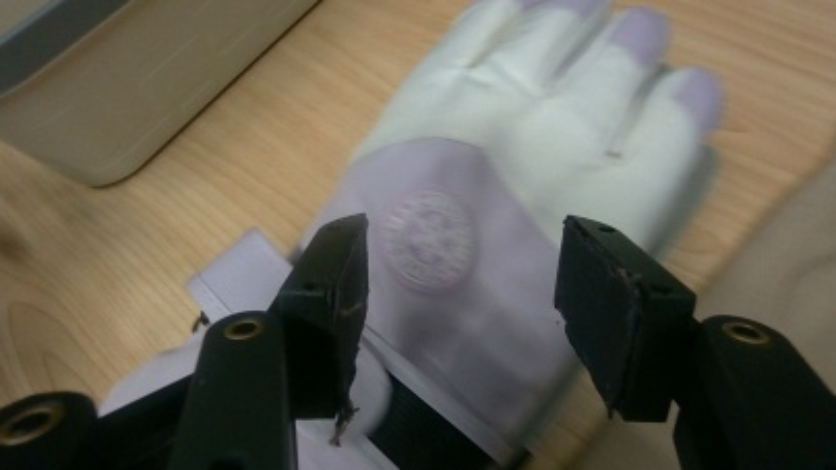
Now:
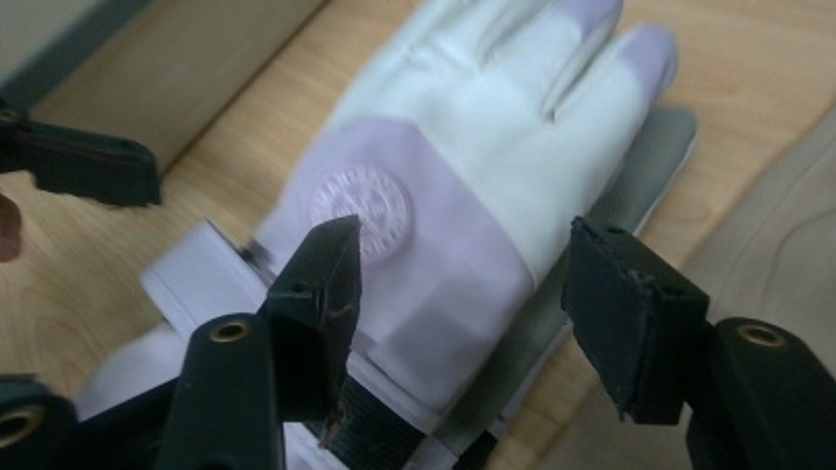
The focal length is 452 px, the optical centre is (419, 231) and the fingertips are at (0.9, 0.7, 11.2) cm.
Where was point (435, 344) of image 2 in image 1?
[500, 371]
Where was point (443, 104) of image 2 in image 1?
[507, 131]
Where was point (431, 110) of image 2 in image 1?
[496, 136]
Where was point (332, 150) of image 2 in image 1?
[397, 169]
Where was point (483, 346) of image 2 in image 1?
[543, 372]
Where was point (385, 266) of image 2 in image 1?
[455, 292]
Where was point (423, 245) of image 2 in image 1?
[485, 273]
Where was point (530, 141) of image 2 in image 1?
[595, 179]
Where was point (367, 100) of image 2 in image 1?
[426, 116]
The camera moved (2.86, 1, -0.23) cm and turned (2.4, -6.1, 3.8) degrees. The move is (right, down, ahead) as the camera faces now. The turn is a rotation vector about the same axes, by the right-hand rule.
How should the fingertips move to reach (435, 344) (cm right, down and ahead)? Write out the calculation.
Match in image 1: (500, 371)
Lens distortion: small
Corrected for the turn = (500, 371) rotated by (-2.4, 6.1, -3.8) degrees = (563, 389)
Parallax in x = 563 − 435 = 128 px
Pixels from centre = 563 − 419 = 144 px
Depth = (focal length × move right − pixels from centre × move ahead) ÷ parallax = (452 × 2.86 − 144 × (-0.23)) ÷ 128 = (1292.72 − (-33.12)) ÷ 128 = 1325.84 ÷ 128 = 10.4 cm
Right of the camera = (x − centre x) × depth ÷ focal length = (435 − 419) × 10.4 ÷ 452 = 0.4 cm
Down from the camera = (y − centre y) × depth ÷ focal length = (344 − 231) × 10.4 ÷ 452 = 2.6 cm
Offset = (right, down, depth) − fingertips = (0.4, 2.6, 10.4) − (0.9, 0.7, 11.2) = (-0.5, 1.9, -0.8) cm
Between the fingers? maybe
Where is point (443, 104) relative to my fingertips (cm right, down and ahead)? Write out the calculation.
Match in image 1: (507, 131)
Lens distortion: small
Corrected for the turn = (507, 131) rotated by (-2.4, 6.1, -3.8) degrees = (551, 141)
Parallax in x = 551 − 443 = 108 px
Pixels from centre = 551 − 419 = 132 px
Depth = (focal length × move right − pixels from centre × move ahead) ÷ parallax = (452 × 2.86 − 132 × (-0.23)) ÷ 108 = (1292.72 − (-30.36)) ÷ 108 = 1323.08 ÷ 108 = 12.3 cm
Right of the camera = (x − centre x) × depth ÷ focal length = (443 − 419) × 12.3 ÷ 452 = 0.7 cm
Down from the camera = (y − centre y) × depth ÷ focal length = (104 − 231) × 12.3 ÷ 452 = -3.5 cm
Offset = (right, down, depth) − fingertips = (0.7, -3.5, 12.3) − (0.9, 0.7, 11.2) = (-0.2, -4.2, 1.1) cm
Between the fingers? no
